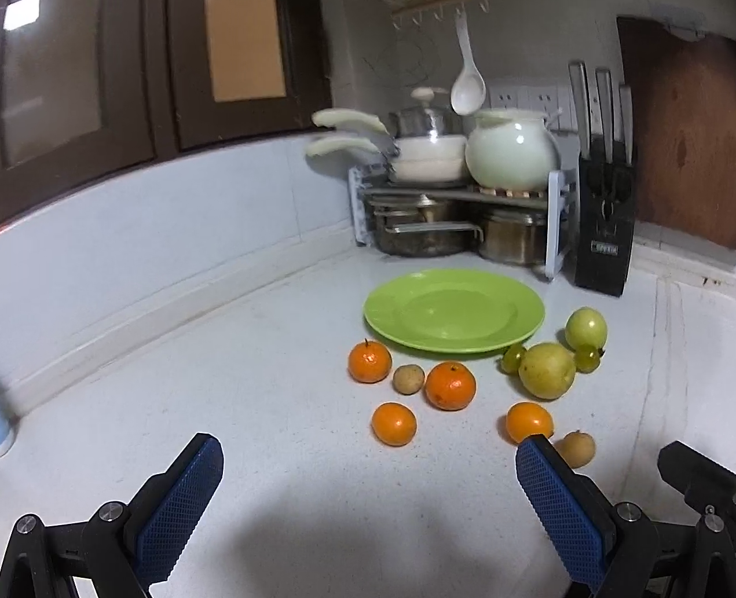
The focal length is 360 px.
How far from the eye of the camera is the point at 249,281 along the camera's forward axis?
58.1cm

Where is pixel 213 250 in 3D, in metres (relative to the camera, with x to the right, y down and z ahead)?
(-0.248, -0.082, 0.535)

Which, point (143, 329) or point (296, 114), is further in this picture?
point (296, 114)

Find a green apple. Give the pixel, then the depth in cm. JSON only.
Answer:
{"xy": [585, 329], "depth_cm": 31.4}

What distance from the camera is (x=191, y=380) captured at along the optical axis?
0.363 meters

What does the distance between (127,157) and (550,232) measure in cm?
65.4

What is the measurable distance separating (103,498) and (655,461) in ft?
1.506

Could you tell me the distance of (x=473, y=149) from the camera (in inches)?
19.75

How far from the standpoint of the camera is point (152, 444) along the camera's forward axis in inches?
10.71

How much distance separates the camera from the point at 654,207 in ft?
1.506

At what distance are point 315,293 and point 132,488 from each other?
386 millimetres

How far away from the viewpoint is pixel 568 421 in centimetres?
25.0

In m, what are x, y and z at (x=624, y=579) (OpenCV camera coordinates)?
(0.049, 0.050, 0.037)

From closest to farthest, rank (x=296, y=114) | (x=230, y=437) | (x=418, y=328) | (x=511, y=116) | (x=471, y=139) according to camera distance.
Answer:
(x=230, y=437) → (x=418, y=328) → (x=511, y=116) → (x=471, y=139) → (x=296, y=114)

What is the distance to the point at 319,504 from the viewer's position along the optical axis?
8.35 inches

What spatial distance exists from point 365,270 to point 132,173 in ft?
1.364

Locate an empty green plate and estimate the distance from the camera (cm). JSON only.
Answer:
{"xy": [453, 311], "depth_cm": 43.7}

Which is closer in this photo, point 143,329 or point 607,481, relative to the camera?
point 607,481

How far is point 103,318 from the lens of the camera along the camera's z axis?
1.367 ft

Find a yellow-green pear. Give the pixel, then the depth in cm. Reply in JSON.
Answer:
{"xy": [546, 371], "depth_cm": 25.9}
